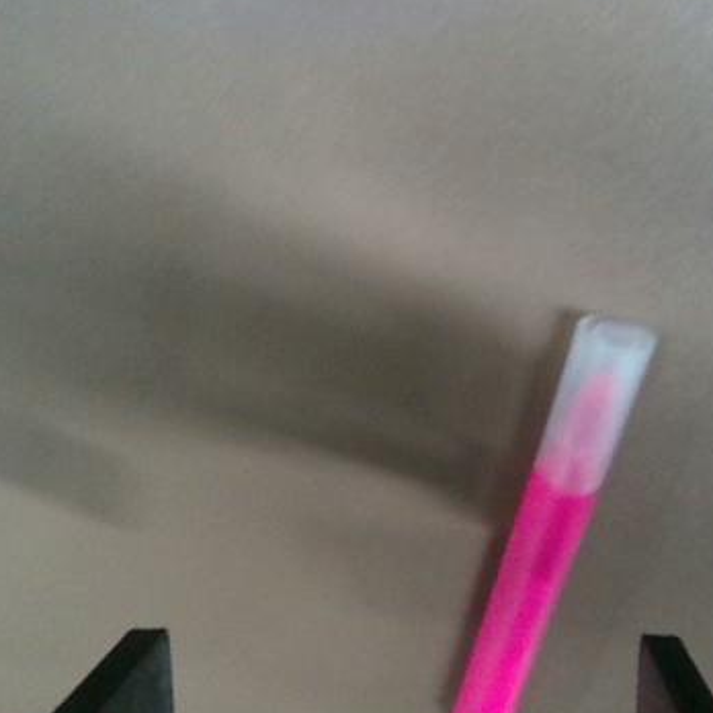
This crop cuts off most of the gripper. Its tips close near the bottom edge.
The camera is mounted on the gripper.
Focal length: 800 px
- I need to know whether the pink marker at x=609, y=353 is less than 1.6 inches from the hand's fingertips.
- No
